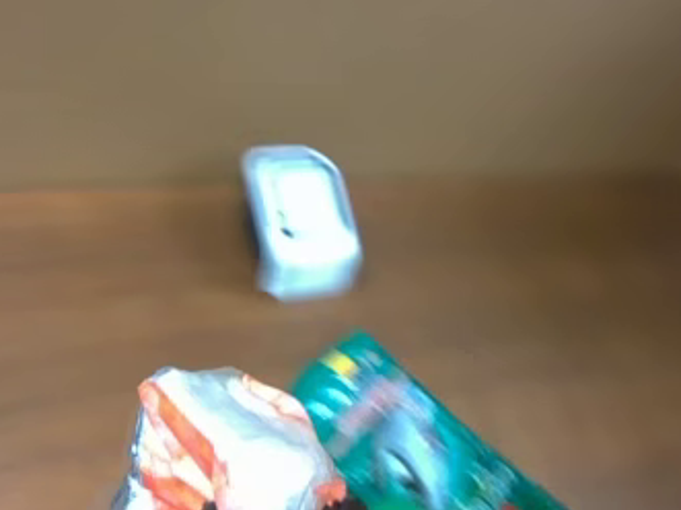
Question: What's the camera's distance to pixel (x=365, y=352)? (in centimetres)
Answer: 61.8 centimetres

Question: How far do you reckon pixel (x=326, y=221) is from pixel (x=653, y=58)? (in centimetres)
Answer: 46.1 centimetres

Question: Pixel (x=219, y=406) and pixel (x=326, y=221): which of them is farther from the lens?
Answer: pixel (x=326, y=221)

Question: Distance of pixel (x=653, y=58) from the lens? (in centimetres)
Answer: 82.1 centimetres

